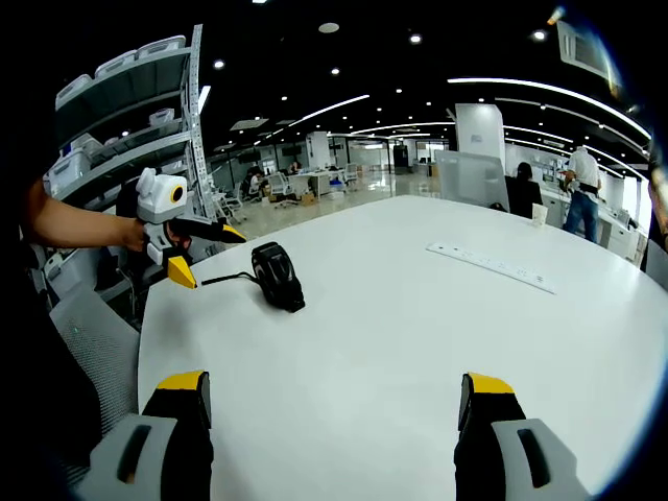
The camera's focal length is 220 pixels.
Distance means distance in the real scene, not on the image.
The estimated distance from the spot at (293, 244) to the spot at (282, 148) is 603.9 centimeters.
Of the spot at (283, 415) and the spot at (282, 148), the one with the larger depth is the spot at (282, 148).
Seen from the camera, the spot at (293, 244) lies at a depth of 56.3 centimeters.
